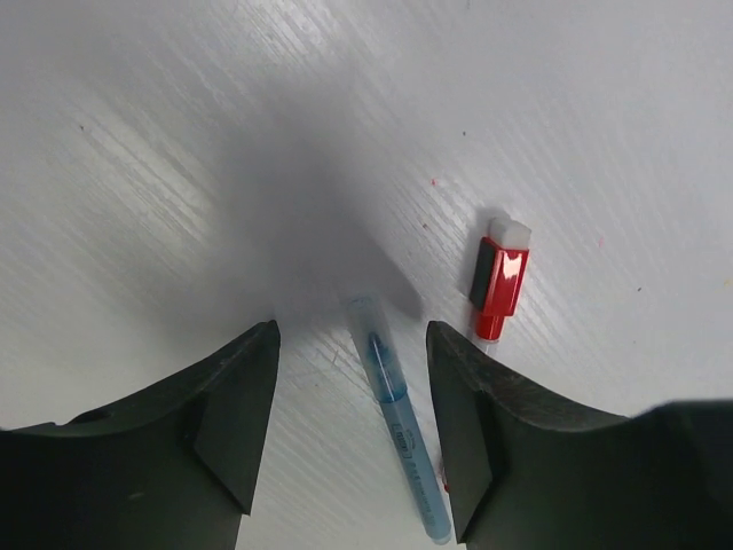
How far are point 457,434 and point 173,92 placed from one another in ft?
0.37

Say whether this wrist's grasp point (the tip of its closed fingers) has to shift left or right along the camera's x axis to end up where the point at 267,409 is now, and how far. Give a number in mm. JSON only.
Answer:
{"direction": "left", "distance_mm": 25}

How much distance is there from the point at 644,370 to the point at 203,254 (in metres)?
0.17

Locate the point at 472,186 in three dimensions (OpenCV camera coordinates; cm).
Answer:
(3.2, -3.0, 14.0)

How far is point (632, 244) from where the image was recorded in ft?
0.51

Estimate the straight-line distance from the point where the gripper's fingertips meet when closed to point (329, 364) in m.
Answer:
0.02

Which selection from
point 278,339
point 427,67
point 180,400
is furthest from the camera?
point 278,339

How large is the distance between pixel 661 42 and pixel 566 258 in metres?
0.07

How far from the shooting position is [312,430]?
166 mm

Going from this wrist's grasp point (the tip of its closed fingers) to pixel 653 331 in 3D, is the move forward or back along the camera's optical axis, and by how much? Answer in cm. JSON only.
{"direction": "forward", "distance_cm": 2.2}

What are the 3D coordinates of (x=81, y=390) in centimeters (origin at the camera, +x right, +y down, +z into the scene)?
(-9.6, 3.6, 14.7)

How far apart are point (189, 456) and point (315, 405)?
0.283 ft

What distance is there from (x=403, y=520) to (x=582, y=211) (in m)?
0.14

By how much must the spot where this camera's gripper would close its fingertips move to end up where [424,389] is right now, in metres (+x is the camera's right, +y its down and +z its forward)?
(0.026, 0.024, 0.017)

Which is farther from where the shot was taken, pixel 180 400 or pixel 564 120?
pixel 564 120

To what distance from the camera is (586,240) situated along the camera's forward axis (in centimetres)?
15.3

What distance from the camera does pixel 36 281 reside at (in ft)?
0.43

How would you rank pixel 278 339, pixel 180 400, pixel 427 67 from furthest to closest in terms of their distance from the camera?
pixel 278 339, pixel 427 67, pixel 180 400

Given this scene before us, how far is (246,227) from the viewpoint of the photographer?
5.33 inches

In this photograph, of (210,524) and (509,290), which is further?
(509,290)

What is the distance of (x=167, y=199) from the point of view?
12.9 cm

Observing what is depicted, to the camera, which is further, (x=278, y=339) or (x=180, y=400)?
(x=278, y=339)

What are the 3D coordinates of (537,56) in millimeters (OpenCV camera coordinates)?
(49, -65, 129)

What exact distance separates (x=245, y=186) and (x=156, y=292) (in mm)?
44

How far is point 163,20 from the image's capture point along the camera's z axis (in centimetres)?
11.3

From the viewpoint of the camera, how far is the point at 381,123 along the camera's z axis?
0.13 m

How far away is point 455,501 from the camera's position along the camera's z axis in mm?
106
